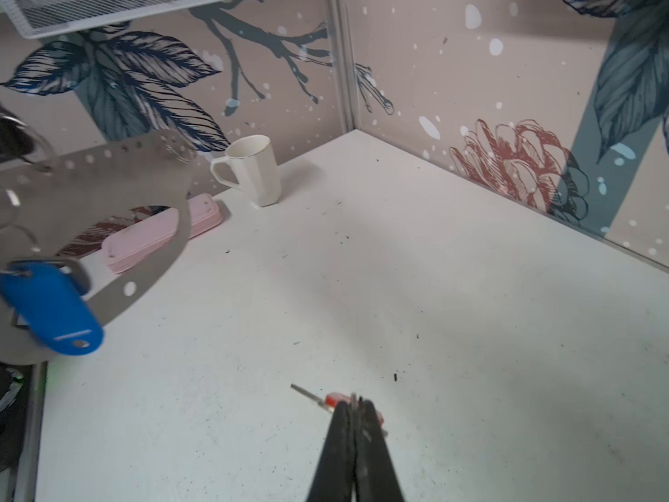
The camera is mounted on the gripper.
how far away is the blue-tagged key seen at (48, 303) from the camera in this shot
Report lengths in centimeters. 13.4cm
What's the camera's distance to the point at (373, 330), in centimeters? 38.8cm
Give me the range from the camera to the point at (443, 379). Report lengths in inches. 13.0in
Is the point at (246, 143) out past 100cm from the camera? no
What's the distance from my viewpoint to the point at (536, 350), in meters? 0.330m
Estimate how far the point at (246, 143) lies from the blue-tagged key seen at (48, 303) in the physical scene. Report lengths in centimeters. 51.0cm
